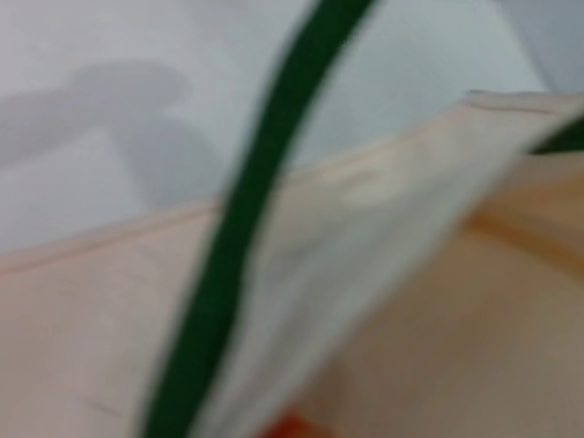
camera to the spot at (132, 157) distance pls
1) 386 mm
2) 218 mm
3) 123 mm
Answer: 1) 386 mm
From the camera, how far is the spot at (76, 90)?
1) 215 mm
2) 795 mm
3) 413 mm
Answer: 3) 413 mm
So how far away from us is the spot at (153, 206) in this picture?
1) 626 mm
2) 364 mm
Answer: 2) 364 mm
